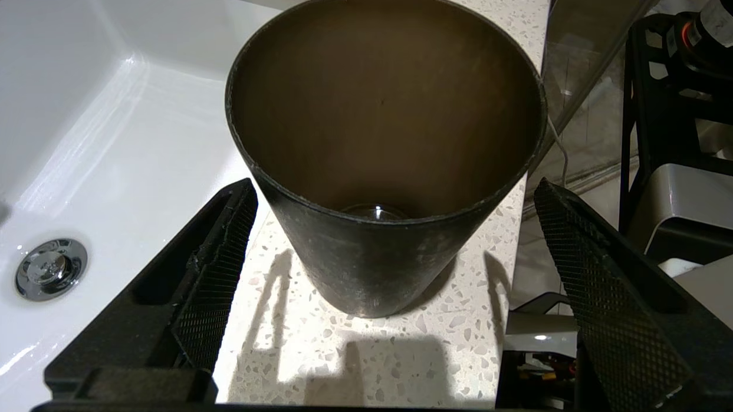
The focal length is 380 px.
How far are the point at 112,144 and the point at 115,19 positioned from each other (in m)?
0.12

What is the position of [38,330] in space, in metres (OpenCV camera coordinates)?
(-0.272, 0.104, 0.313)

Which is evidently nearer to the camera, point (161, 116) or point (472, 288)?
point (472, 288)

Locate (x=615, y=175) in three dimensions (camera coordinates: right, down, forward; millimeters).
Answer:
(805, -99, 1237)

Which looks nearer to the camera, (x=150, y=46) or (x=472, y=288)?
(x=472, y=288)

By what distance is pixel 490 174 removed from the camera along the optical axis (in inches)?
4.85

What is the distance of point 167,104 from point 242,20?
14.6cm

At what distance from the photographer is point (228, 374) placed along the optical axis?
16.5 centimetres

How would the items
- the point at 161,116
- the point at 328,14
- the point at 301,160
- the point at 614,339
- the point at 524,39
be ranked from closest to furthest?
the point at 614,339, the point at 328,14, the point at 301,160, the point at 524,39, the point at 161,116

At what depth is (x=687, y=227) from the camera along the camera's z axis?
0.28 metres

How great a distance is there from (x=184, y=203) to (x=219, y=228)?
0.30 metres

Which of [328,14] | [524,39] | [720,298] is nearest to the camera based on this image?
[328,14]

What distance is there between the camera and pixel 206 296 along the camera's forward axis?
0.09 meters

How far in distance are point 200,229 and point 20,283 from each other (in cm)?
35.9

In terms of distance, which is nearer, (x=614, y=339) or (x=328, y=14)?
(x=614, y=339)

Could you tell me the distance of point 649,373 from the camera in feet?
0.23

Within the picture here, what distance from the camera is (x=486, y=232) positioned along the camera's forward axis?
0.650 feet

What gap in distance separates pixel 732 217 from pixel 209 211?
1.179 feet

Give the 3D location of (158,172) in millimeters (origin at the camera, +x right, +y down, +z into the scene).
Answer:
(-209, -33, 382)

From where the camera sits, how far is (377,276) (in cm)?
11.3

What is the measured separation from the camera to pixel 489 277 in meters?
0.19

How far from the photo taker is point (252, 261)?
0.19 meters

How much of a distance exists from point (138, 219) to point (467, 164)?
338mm
